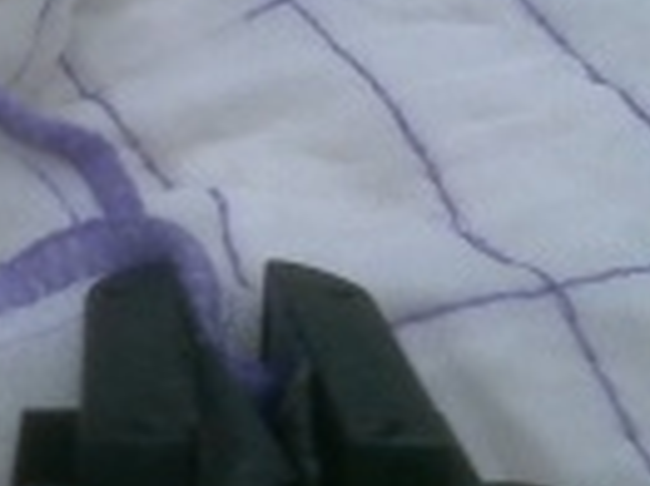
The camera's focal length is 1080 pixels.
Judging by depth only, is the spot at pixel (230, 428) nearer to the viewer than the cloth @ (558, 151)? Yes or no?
yes
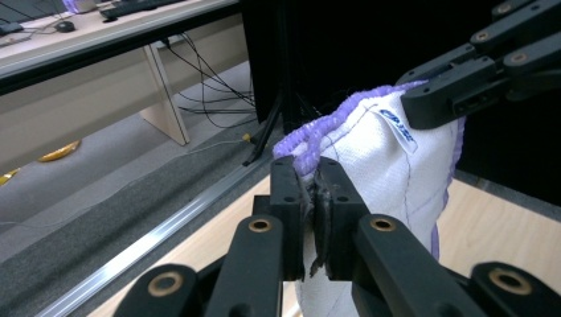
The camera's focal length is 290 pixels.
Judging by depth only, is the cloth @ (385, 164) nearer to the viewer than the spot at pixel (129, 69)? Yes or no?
yes
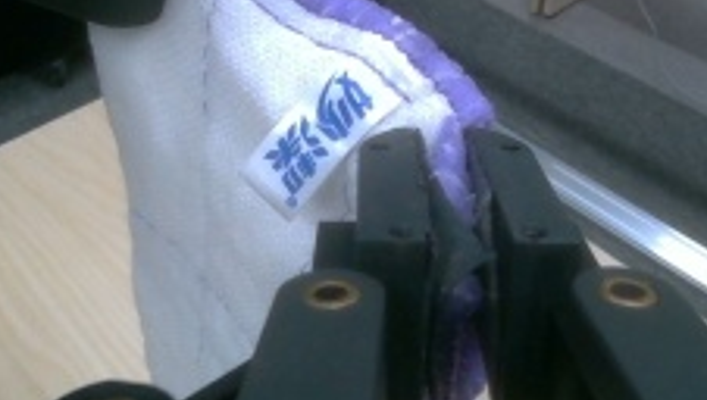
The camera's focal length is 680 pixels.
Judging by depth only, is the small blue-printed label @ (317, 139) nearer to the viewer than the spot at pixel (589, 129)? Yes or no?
yes
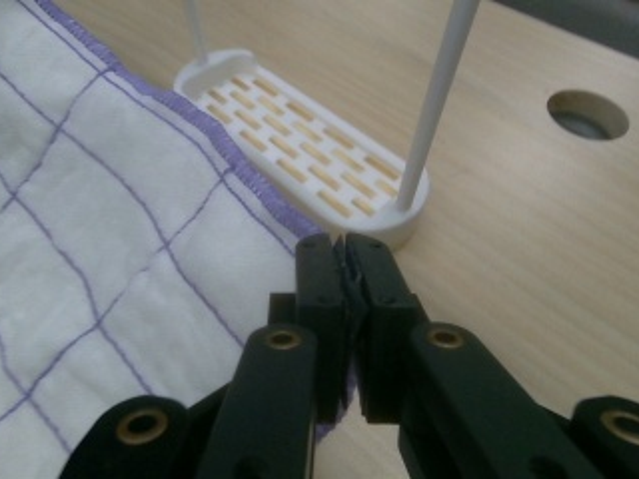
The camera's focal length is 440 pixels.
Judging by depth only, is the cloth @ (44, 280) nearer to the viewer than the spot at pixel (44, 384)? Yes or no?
no
